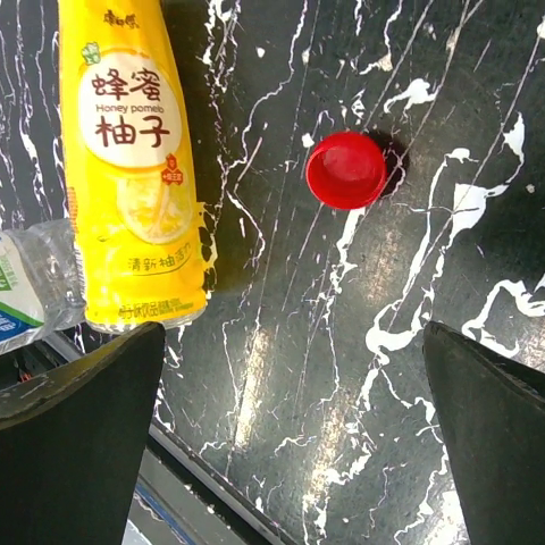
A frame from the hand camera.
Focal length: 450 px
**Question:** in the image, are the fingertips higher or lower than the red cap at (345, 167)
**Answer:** lower

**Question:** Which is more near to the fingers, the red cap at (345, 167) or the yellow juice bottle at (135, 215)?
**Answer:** red cap

